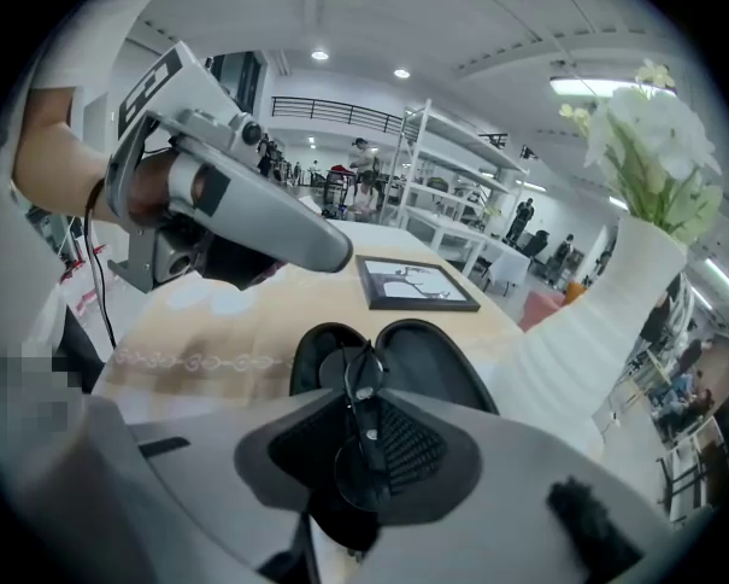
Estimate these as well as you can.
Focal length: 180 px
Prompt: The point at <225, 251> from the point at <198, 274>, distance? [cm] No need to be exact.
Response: 23 cm

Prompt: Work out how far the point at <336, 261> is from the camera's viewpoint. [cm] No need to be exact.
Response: 9 cm

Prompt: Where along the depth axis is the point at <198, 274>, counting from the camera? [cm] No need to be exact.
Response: 24 cm

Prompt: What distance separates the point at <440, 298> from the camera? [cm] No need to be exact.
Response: 29 cm

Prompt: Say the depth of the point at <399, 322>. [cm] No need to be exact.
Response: 18 cm

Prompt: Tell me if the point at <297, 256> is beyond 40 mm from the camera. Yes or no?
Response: Yes

